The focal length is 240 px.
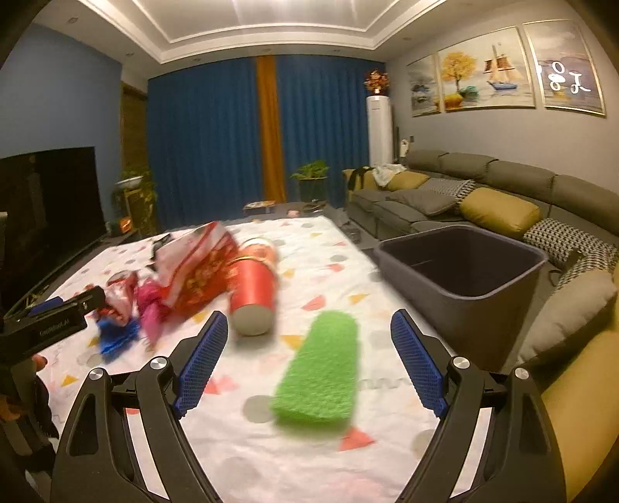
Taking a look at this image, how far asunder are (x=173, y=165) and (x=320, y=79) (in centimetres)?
245.2

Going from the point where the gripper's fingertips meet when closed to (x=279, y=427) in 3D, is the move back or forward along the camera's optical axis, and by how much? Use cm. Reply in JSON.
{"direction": "forward", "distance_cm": 2.7}

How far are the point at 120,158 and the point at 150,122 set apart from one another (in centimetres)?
101.1

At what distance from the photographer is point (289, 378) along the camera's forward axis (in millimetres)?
181

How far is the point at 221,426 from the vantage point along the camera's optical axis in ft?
0.50

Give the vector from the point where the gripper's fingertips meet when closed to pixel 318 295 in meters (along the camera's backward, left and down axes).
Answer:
(-0.211, -0.015, 0.025)

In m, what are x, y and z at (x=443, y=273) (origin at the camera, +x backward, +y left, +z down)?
(-0.435, -0.278, 0.042)

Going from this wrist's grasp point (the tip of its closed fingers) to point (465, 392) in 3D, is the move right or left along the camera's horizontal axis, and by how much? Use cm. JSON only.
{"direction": "right", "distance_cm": 4.7}

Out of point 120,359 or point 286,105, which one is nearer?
point 120,359

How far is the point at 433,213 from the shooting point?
1.59m

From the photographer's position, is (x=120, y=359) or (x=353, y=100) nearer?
(x=120, y=359)

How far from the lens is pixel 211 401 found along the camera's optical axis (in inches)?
7.01

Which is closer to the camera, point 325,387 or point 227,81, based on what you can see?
point 325,387

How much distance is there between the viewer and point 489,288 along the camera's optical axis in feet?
1.16

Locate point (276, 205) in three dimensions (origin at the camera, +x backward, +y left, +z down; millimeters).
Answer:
(-2098, 280, -426)

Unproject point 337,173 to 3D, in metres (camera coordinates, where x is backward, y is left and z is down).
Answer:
(-3.386, -0.446, -1.167)

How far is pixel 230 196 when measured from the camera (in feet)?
10.53

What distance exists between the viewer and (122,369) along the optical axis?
0.636 ft

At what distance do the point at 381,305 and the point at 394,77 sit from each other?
3.81m

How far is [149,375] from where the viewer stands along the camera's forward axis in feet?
0.19

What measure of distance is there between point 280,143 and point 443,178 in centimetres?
217.0

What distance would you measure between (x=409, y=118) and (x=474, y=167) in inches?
59.94

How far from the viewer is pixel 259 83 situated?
2.69 m

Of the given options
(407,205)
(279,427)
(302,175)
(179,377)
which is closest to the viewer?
(179,377)

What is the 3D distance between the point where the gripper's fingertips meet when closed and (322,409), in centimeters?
8.5

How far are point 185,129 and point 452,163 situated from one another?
3.34 m

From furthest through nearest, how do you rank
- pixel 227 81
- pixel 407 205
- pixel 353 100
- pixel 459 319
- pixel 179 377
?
pixel 353 100, pixel 227 81, pixel 407 205, pixel 459 319, pixel 179 377
